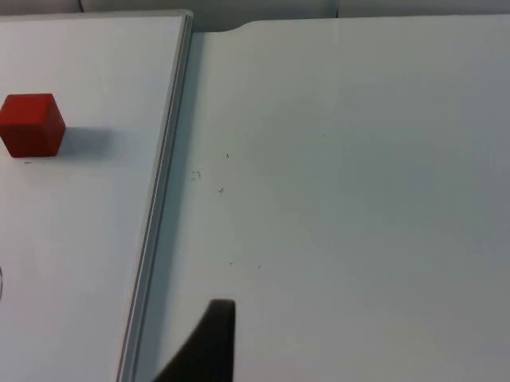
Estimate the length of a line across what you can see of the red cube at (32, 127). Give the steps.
Real span ≈ 6.8 cm
Edges: (32, 94), (32, 156)
Span in pixels = 156 - 94 = 62 px
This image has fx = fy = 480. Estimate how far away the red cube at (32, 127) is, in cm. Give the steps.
Distance from the camera = focal length · real span / span in pixels = 480 · 6.8 / 62 = 52.6 cm
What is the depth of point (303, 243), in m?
0.472
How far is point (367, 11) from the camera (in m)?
0.771
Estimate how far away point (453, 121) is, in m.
0.580
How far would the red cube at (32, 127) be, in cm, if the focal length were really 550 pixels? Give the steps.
Distance from the camera = focal length · real span / span in pixels = 550 · 6.8 / 62 = 60.3 cm
